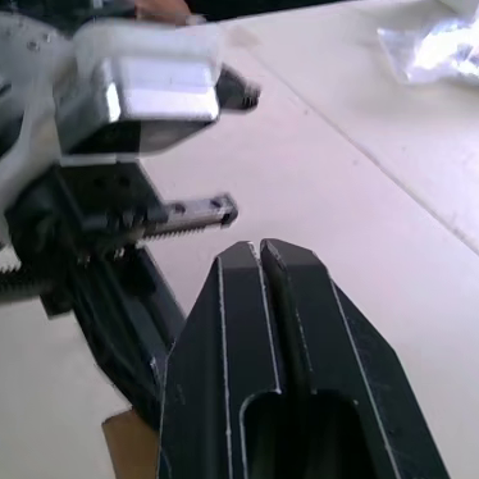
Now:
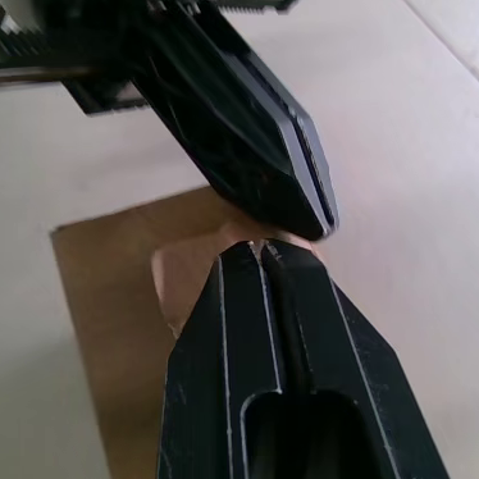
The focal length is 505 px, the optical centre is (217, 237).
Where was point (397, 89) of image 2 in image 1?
[390, 253]
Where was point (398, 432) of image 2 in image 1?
on the gripper
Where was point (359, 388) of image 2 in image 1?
on the gripper
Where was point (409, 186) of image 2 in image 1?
[408, 343]
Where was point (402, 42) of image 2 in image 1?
[390, 212]
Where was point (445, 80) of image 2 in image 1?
[431, 242]
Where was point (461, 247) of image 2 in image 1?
[462, 398]
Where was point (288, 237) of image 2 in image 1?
hidden
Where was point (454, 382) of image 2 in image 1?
out of view
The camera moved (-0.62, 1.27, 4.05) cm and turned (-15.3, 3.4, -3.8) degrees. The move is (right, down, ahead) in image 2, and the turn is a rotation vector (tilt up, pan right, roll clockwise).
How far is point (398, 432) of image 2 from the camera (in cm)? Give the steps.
In image 1: it moves with the camera, so can't triangulate
Depth ≈ 5.8 cm
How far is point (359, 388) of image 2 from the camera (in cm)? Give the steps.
In image 1: it moves with the camera, so can't triangulate
Depth ≈ 6.2 cm
